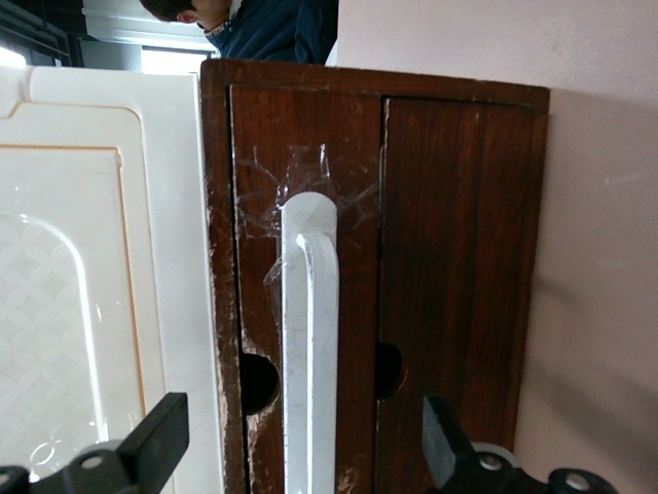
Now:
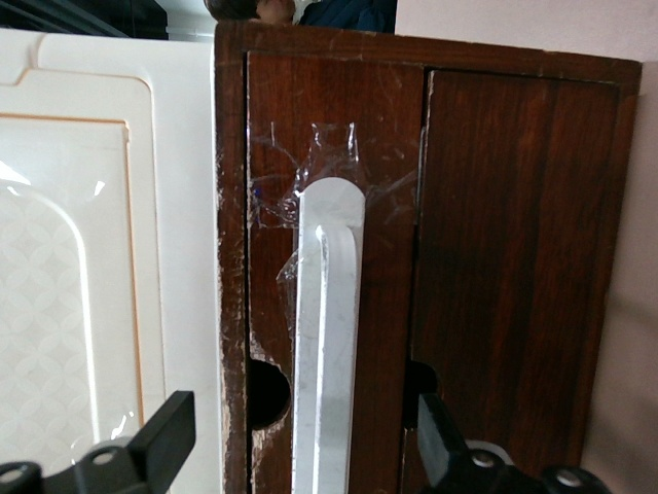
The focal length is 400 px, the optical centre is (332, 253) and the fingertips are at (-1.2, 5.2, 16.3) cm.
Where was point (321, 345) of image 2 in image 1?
[310, 336]
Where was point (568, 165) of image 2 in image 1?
[498, 173]
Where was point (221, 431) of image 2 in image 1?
[219, 419]
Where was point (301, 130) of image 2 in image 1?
[280, 152]
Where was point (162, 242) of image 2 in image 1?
[157, 256]
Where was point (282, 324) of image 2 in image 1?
[269, 320]
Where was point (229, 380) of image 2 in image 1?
[225, 373]
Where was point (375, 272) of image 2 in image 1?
[347, 270]
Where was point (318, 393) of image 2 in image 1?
[309, 376]
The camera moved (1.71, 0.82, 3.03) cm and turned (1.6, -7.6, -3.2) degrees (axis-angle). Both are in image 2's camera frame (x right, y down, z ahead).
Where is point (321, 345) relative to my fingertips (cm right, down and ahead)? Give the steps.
In image 1: (310, 336)
Lens distortion: small
Without the rotation = (310, 336) rotated by (-1.6, 7.6, 3.2) degrees = (358, 348)
Parallax in x = 358 - 321 = 37 px
Pixels from centre = 358 - 332 = 26 px
Depth = (focal length * move right - pixels from centre * move ahead) / parallax = (400 * 1.71 - 26 * 3.03) / 37 = (684 - 78.78) / 37 = 605.22 / 37 = 16.4 cm
Right of the camera = (x - centre x) * depth / focal length = (321 - 332) * 16.4 / 400 = -0.5 cm
Down from the camera = (y - centre y) * depth / focal length = (345 - 253) * 16.4 / 400 = 3.8 cm
Offset = (right, down, depth) - fingertips = (-0.5, 3.8, 16.4) - (-1.2, 5.2, 16.3) = (0.7, -1.4, 0.1) cm
Is that point where the fingertips would close? maybe
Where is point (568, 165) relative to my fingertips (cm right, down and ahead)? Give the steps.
In image 1: (498, 173)
Lens distortion: small
Without the rotation = (498, 173) rotated by (-1.6, 7.6, 3.2) degrees = (567, 191)
Parallax in y = 191 - 165 = 26 px
Pixels from centre = 191 - 253 = -62 px
Depth = (focal length * move down - pixels from centre * move ahead) / parallax = (400 * 0.82 - (-62) * 3.03) / 26 = (328 - (-187.86)) / 26 = 515.86 / 26 = 19.8 cm
Right of the camera = (x - centre x) * depth / focal length = (568 - 332) * 19.8 / 400 = 11.7 cm
Down from the camera = (y - centre y) * depth / focal length = (165 - 253) * 19.8 / 400 = -4.4 cm
Offset = (right, down, depth) - fingertips = (11.7, -4.4, 19.8) - (-1.2, 5.2, 16.3) = (12.9, -9.6, 3.5) cm
Is that point where the fingertips would close? no
